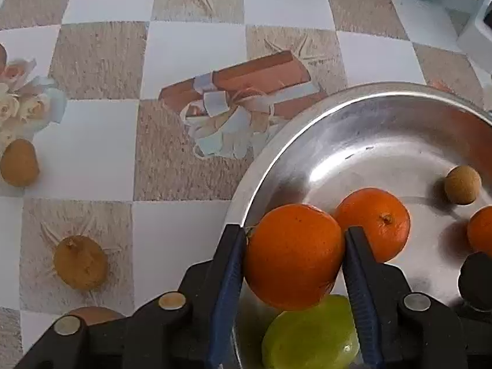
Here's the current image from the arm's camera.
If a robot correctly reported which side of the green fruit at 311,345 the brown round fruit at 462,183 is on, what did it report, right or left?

right

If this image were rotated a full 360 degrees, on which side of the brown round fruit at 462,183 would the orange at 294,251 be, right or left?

left

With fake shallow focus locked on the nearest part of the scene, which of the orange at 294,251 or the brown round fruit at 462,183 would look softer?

the brown round fruit

